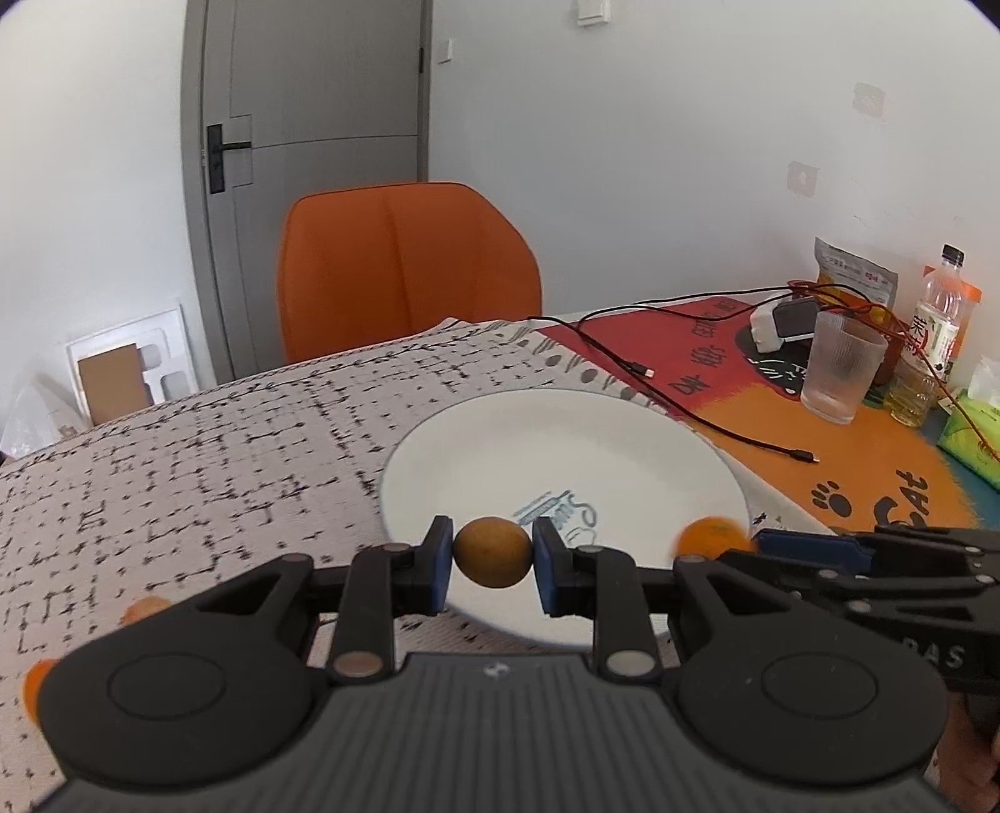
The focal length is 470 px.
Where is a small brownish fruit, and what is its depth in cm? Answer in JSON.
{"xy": [492, 553], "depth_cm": 12.9}
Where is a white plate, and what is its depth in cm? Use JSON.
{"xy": [624, 438], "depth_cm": 31.3}
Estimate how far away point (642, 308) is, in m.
0.65
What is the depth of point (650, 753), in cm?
4.2
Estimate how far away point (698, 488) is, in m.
0.27
